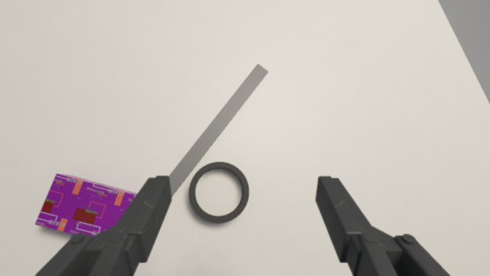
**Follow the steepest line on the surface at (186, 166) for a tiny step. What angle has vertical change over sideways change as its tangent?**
approx. 0 deg

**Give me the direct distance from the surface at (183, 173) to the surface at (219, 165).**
approx. 0.062 meters

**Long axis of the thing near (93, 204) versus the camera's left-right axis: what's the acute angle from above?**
approx. 15 deg

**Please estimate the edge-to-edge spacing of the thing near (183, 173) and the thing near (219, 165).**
approx. 0.009 meters

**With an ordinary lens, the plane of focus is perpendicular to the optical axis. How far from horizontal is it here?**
approx. 13 deg

